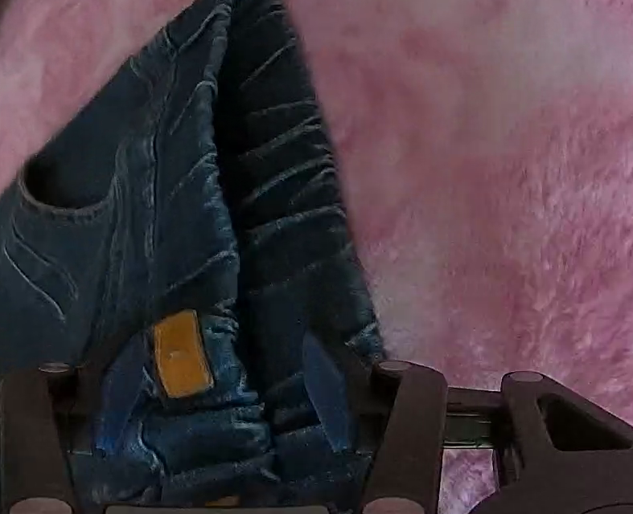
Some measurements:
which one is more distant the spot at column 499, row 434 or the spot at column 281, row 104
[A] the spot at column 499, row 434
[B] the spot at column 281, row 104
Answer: [B]
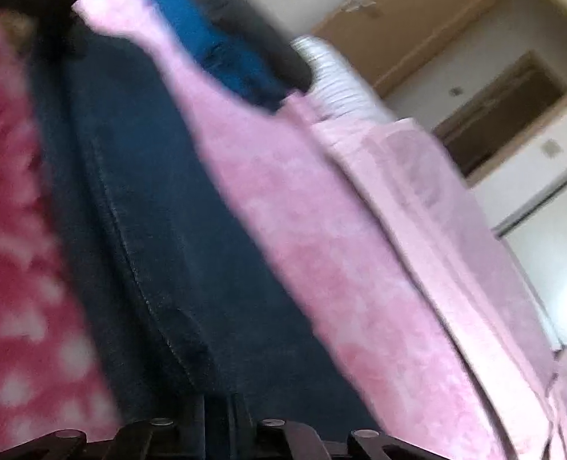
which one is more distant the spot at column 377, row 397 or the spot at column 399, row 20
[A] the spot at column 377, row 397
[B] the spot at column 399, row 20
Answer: [B]
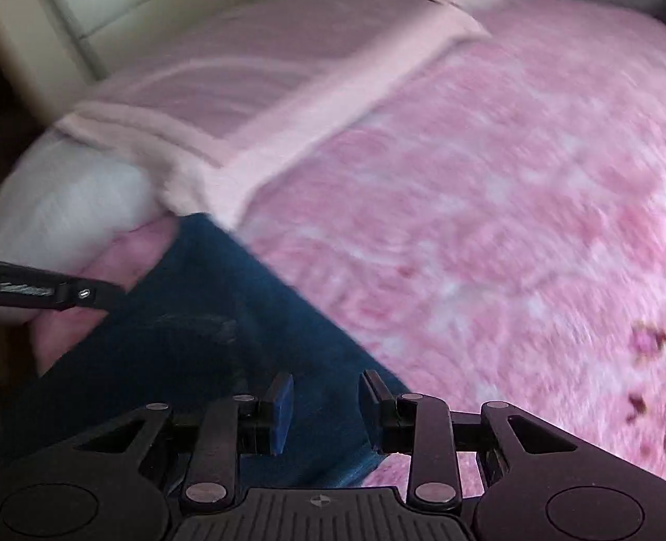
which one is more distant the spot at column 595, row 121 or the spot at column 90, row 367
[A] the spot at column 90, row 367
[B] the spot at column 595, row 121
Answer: [B]
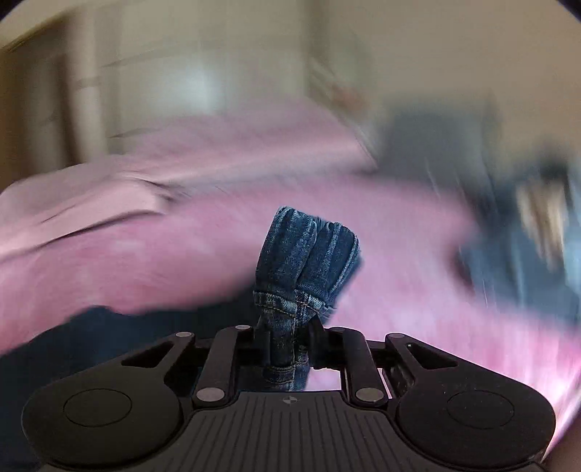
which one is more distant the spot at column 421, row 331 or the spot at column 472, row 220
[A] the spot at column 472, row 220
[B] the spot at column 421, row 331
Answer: [A]
